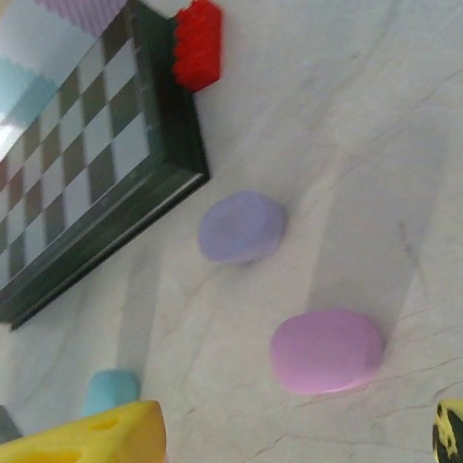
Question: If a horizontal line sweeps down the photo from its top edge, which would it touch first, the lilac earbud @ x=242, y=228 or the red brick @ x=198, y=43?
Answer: the red brick

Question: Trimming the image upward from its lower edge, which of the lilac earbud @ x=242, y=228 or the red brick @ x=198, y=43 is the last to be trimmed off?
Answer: the red brick

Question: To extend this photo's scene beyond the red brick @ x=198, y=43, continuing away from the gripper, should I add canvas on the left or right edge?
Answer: left

